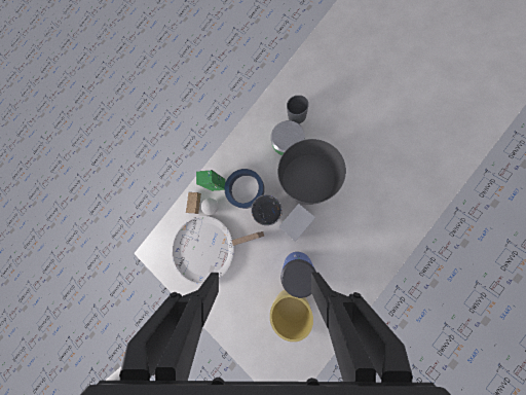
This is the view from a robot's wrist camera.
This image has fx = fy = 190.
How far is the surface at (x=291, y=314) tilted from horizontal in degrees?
0 deg
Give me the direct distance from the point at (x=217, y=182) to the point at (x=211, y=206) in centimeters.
6.2cm
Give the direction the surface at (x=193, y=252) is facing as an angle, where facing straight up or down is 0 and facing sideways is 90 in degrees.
0 deg
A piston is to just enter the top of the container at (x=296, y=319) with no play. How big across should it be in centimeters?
7.8cm
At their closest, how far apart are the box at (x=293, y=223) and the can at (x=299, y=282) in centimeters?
3.1cm
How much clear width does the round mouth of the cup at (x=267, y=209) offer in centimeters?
6.6cm
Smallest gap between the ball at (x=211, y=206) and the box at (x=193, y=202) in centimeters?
1.8cm
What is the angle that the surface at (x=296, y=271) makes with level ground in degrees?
0 deg
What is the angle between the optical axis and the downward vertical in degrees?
12 deg
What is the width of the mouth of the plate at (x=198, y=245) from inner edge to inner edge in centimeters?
16.0cm
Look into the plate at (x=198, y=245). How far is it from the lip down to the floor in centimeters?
1.4cm
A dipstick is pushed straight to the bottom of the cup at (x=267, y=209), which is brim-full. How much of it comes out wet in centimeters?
5.6cm
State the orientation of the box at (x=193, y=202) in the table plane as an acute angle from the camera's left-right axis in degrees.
85 deg
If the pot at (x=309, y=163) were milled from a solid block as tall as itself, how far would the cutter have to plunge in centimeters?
7.6cm
